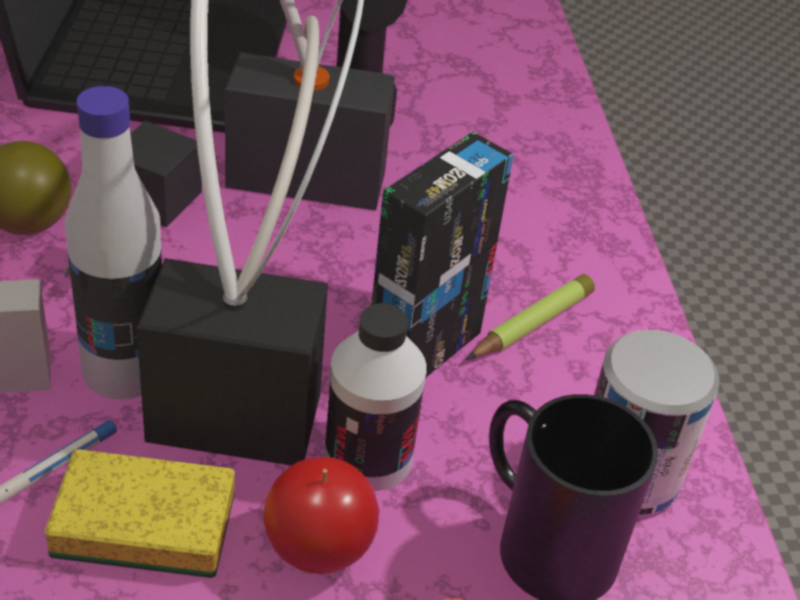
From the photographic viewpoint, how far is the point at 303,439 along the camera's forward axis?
85.3 cm

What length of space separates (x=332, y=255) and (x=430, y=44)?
0.336 m

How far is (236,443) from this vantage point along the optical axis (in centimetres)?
86.4

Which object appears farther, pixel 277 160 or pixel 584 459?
pixel 277 160

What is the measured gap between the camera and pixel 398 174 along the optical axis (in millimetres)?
1121

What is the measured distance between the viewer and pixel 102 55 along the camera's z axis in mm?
1190

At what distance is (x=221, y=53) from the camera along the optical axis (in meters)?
1.212

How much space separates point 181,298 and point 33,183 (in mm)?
222

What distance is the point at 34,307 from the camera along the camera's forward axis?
85.1 centimetres

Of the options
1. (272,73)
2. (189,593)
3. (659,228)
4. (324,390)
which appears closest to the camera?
(189,593)

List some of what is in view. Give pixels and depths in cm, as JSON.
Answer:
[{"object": "bottle", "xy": [110, 246], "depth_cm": 81.0}, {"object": "box", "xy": [443, 244], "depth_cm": 85.4}]

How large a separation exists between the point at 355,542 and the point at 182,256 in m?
0.332

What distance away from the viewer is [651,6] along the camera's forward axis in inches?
120.76

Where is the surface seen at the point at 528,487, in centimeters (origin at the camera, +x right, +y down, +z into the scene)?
(7.6, 11.1, 76.8)

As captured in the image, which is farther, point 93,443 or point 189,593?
point 93,443

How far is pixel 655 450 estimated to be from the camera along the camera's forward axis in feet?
2.511

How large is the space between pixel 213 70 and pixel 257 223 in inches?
8.18

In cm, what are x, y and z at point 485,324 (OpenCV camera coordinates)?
(6.6, 1.9, 99.3)
